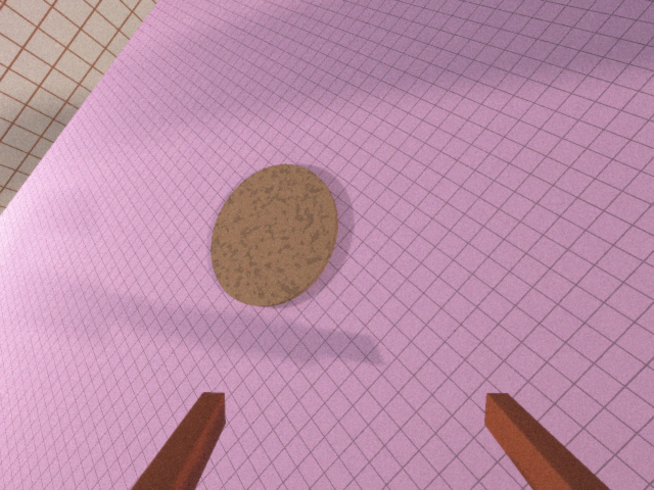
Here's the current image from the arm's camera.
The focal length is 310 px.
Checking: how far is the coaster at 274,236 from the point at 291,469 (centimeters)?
11.7
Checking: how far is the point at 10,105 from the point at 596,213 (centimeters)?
67.5
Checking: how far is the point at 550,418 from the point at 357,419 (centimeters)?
7.4
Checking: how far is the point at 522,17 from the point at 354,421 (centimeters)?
21.4
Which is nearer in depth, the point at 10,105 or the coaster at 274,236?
coaster at 274,236
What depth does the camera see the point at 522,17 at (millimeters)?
158
